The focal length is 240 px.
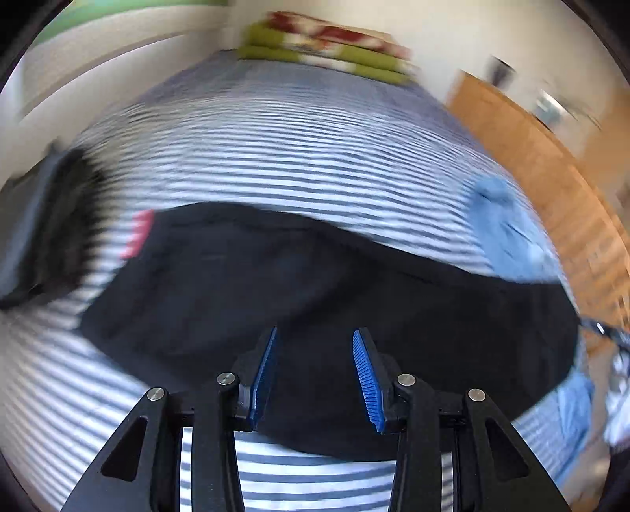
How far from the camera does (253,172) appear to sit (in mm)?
395

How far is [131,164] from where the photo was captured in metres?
0.360

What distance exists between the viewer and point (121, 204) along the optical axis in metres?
0.310

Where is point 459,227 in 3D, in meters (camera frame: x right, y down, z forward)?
(0.283, -0.083, 0.419)

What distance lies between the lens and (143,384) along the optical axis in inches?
7.72

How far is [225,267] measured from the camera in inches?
11.11

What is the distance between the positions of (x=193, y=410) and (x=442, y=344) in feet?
1.003

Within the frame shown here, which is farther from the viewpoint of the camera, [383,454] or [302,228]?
[302,228]

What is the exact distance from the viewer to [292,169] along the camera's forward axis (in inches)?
16.44

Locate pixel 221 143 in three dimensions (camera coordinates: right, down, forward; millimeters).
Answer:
(-199, -263, 429)

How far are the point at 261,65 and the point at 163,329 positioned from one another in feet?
3.946

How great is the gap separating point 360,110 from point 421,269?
23.61 inches

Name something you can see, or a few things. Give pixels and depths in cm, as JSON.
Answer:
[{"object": "small pink tag", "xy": [138, 234], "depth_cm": 28.4}]

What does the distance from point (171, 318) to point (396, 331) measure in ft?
0.875

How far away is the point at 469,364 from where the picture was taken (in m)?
0.270

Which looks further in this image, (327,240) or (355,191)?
(355,191)

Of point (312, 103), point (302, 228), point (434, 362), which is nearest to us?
point (434, 362)

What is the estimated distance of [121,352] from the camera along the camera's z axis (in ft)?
0.651
